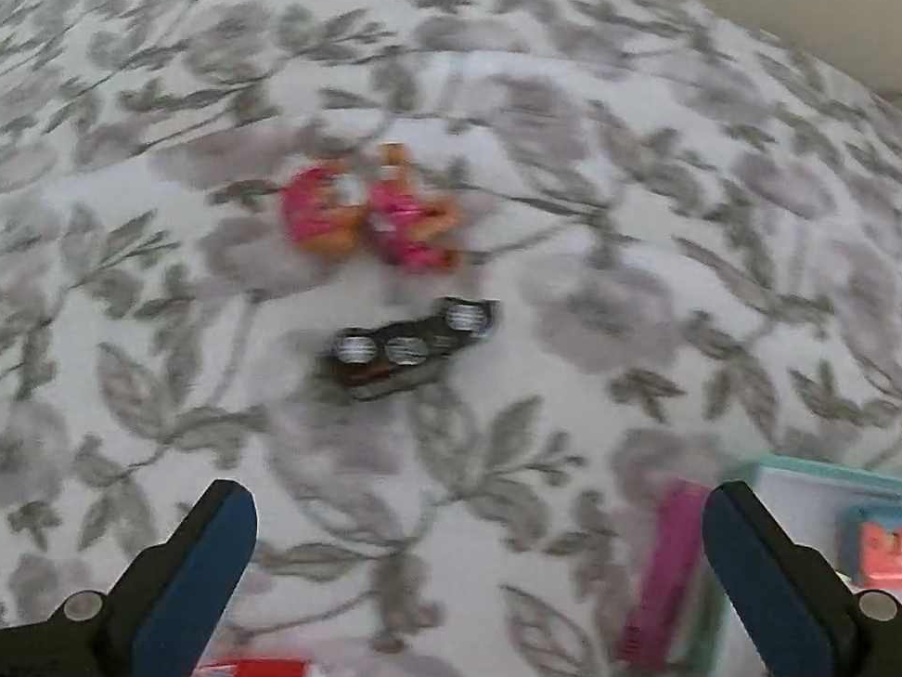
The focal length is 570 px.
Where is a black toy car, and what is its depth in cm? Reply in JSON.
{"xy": [372, 362], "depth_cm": 20.9}
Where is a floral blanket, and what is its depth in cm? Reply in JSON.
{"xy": [32, 304], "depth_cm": 23.2}
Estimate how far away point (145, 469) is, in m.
0.212
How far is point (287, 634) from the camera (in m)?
0.194
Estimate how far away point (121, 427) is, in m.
0.217
